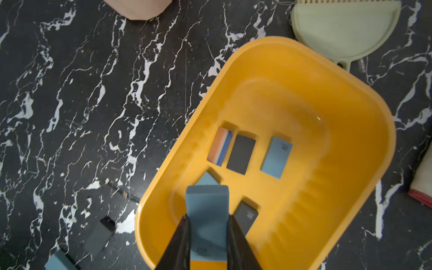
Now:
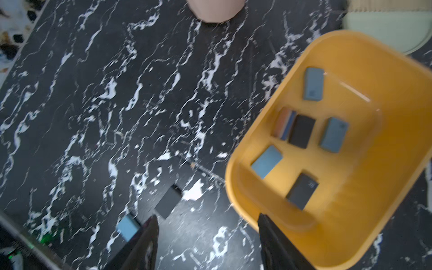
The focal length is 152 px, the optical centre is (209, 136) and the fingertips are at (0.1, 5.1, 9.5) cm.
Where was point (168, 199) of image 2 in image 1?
[98, 234]
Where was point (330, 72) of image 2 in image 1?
[271, 81]
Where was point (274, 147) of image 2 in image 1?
[209, 173]
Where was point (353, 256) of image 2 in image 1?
out of view
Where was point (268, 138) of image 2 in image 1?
[206, 162]
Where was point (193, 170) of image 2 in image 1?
[126, 200]
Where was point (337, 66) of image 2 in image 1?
[275, 77]
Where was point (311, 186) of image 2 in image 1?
[250, 217]
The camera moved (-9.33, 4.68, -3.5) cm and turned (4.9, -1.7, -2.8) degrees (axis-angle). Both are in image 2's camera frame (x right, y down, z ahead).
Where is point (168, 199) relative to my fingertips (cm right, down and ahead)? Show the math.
In image 1: (98, 234)
Lens distortion: small
Corrected for the turn = (98, 234) rotated by (-4.9, 1.7, 2.8) degrees = (93, 245)
Shift in x = 93 - 168 = -75 px
Pixels from centre = 93 - 209 = -116 px
Depth = (focal length × move right - pixels from centre × move ahead) / shift = (152 × (-9.33) - (-116) × (-3.5)) / (-75) = (-1418.16 - 406) / (-75) = -1824.16 / (-75) = 24.3 cm
Right of the camera ≈ -6.6 cm
Down from the camera ≈ 9.4 cm
Offset = (right, down, depth) - fingertips = (-6.6, 9.4, 24.3) - (0.1, 5.1, 9.5) = (-6.7, 4.3, 14.8) cm
If I closed now, would that point be between the fingertips? no
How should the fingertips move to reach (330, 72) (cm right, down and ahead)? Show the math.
In image 1: (271, 81)
Lens distortion: small
Corrected for the turn = (271, 81) rotated by (-4.9, 1.7, 2.8) degrees = (277, 98)
Shift in x = 277 - 330 = -53 px
Pixels from centre = 277 - 209 = 68 px
Depth = (focal length × move right - pixels from centre × move ahead) / shift = (152 × (-9.33) - 68 × (-3.5)) / (-53) = (-1418.16 - (-238)) / (-53) = -1180.16 / (-53) = 22.3 cm
Right of the camera ≈ 17.8 cm
Down from the camera ≈ -8.8 cm
Offset = (right, down, depth) - fingertips = (17.8, -8.8, 22.3) - (0.1, 5.1, 9.5) = (17.7, -13.9, 12.8) cm
If I closed now, would that point be between the fingertips? no
